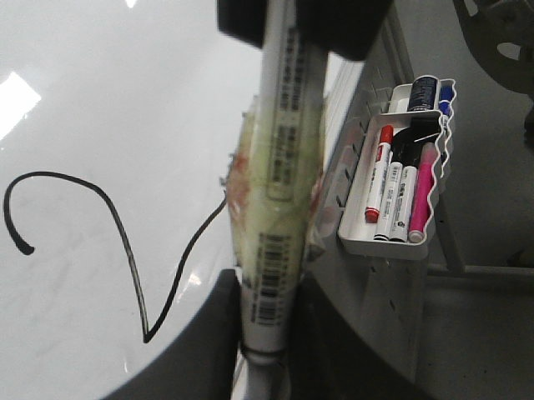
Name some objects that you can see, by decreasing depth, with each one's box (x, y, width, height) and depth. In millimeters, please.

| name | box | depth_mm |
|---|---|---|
| blue marker | [438, 86, 16, 32] | 539 |
| red marker | [365, 125, 28, 98] | 459 |
| white plastic tray | [338, 85, 116, 175] | 419 |
| pink marker | [408, 142, 30, 101] | 408 |

